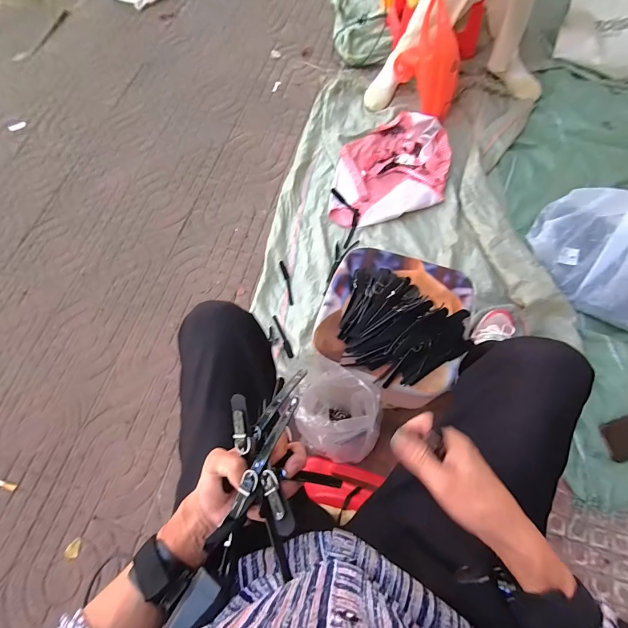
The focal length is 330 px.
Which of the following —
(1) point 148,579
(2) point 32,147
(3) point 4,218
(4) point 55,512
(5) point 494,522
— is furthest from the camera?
(2) point 32,147

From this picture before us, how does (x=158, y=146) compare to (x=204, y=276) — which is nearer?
(x=204, y=276)

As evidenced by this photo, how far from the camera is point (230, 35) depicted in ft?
4.995

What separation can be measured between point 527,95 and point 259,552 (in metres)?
1.581

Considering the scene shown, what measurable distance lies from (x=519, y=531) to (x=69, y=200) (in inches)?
57.82

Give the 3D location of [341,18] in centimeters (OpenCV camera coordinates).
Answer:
(12.4, -132.1, 148.9)

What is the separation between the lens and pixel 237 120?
50.21 inches

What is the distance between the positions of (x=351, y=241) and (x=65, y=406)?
899mm

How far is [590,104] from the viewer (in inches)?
45.64

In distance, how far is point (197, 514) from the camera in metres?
0.339

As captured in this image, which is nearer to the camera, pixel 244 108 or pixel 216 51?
pixel 244 108

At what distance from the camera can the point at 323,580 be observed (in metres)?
0.275

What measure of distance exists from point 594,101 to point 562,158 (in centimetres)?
29.8

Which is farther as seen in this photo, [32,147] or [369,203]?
[32,147]

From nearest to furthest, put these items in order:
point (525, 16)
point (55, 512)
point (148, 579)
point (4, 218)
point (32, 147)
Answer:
point (148, 579), point (55, 512), point (525, 16), point (4, 218), point (32, 147)

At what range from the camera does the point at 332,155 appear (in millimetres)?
1146

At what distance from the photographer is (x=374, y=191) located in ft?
3.427

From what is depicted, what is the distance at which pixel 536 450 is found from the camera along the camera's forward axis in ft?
1.227

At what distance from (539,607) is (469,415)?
198mm

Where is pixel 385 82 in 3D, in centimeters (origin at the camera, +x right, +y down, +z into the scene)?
(26.4, -85.2, 122.6)

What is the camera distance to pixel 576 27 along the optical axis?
3.787ft

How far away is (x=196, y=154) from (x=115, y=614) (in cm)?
128.0

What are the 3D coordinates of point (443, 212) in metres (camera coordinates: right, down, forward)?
(0.398, -0.314, 1.025)
